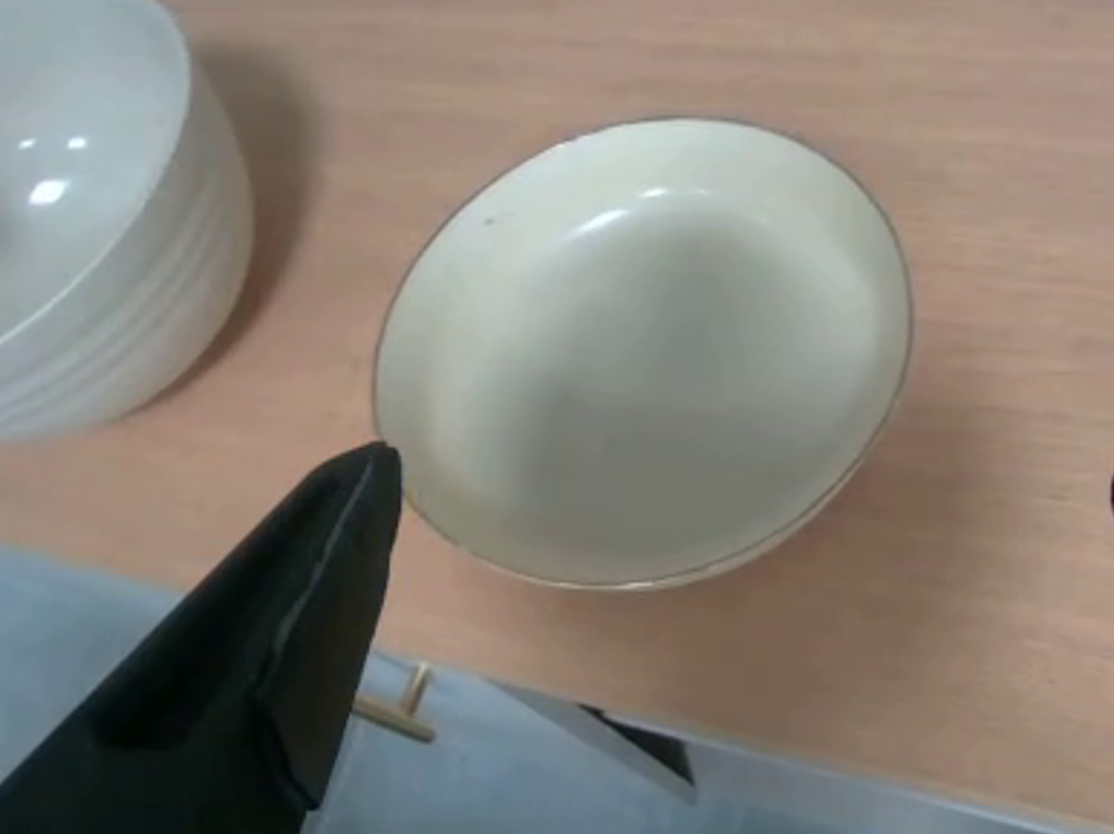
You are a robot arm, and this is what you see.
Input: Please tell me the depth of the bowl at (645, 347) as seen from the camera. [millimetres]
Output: 267 mm
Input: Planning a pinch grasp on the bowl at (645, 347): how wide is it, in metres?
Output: 0.142 m
